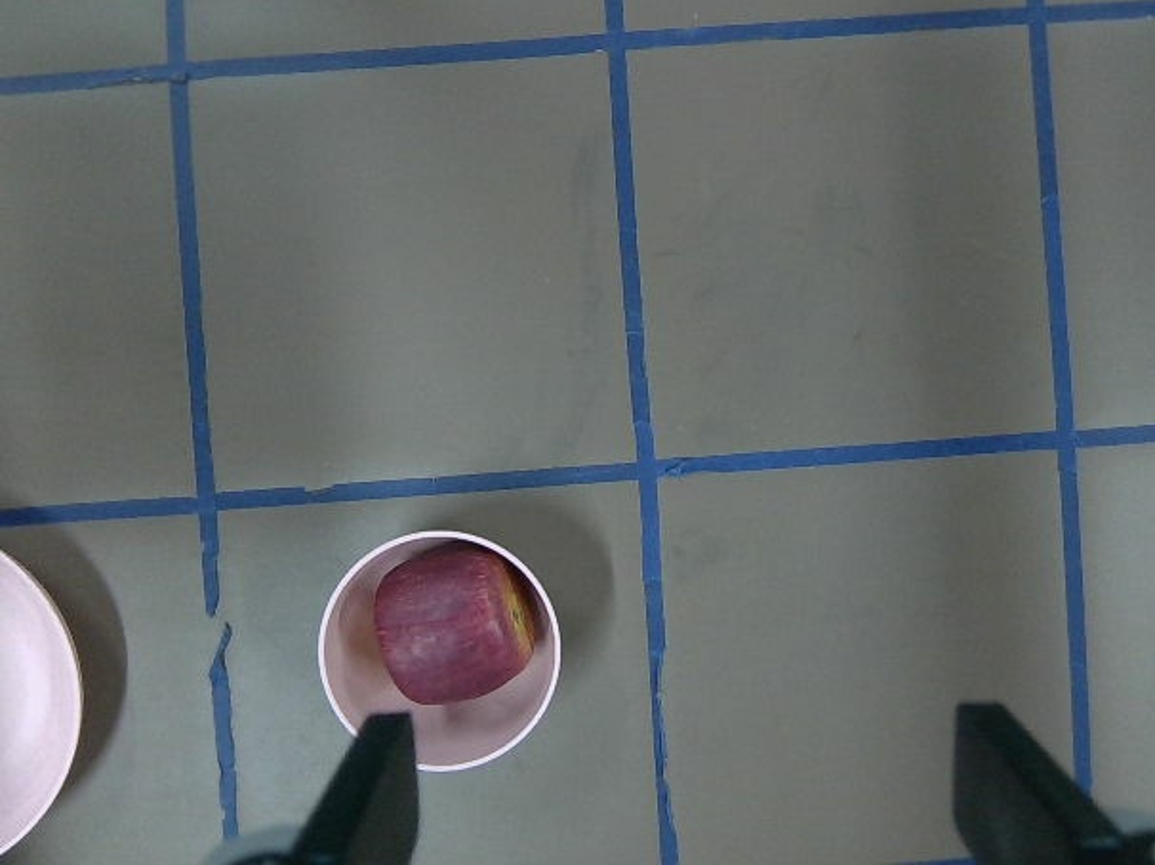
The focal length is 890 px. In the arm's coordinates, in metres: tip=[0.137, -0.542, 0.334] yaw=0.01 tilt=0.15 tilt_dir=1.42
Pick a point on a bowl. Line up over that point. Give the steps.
Bowl: at (460, 736)
Where the gripper would land: (628, 544)
Offset right in the picture: about -0.090 m
Offset up in the picture: about -0.094 m
Picture right, in the arm's axes = (cos(yaw), sin(yaw)) = (cos(0.01), sin(0.01)) = (1.000, 0.010)
Picture up, in the arm's axes = (-sin(yaw), cos(yaw)) = (-0.010, 1.000)
Move = offset right * picture right + offset up * picture up = -0.090 * (1.000, 0.010) + (-0.094) * (-0.010, 1.000) = (-0.089, -0.095) m
New position = tip + move = (0.137, -0.542) + (-0.089, -0.095) = (0.048, -0.637) m
Length of the move = sqrt((-0.089)^2 + (-0.095)^2) = 0.130 m
Lined up already (within 0.02 m)? 0.130 >= 0.02, so no
